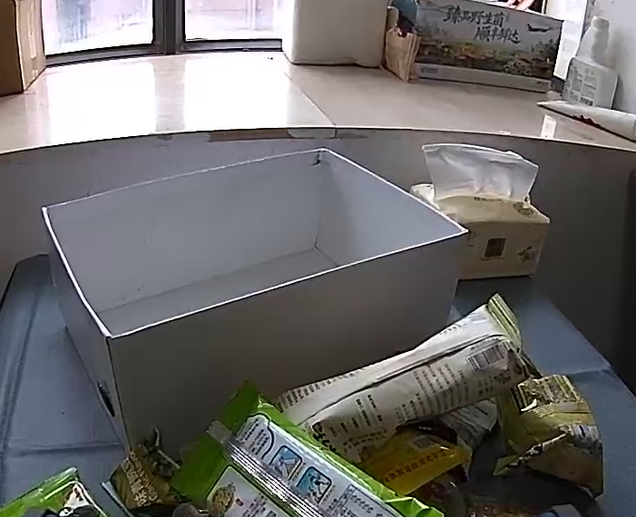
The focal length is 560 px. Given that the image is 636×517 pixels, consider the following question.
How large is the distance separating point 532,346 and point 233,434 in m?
0.32

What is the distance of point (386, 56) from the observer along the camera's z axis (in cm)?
94.5

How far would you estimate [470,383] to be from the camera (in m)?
0.31

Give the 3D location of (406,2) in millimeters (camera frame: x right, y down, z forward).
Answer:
(150, -445, 881)

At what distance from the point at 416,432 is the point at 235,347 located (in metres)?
0.13

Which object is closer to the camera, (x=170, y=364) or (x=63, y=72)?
(x=170, y=364)

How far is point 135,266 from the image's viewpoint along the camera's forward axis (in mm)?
498

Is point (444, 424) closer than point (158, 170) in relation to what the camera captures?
Yes

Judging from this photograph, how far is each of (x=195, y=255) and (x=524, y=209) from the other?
13.94 inches

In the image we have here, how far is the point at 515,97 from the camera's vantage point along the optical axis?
904 mm

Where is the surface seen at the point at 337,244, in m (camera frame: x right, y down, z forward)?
(0.021, -0.015, 0.587)

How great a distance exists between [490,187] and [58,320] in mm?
464

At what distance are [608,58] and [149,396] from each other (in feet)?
3.00

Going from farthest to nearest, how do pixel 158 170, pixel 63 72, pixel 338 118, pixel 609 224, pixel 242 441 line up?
1. pixel 63 72
2. pixel 609 224
3. pixel 338 118
4. pixel 158 170
5. pixel 242 441

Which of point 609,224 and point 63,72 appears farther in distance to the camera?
point 63,72

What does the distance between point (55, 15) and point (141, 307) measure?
78.6 cm

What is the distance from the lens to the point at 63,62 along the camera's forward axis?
97.1cm

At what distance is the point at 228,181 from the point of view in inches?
20.57

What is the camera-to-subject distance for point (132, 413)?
1.043 ft

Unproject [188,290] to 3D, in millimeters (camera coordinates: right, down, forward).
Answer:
(-127, 30, 536)

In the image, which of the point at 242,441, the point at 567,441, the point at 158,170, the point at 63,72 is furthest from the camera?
the point at 63,72

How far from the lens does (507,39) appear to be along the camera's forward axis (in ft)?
3.01

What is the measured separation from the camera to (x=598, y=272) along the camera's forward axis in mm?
827
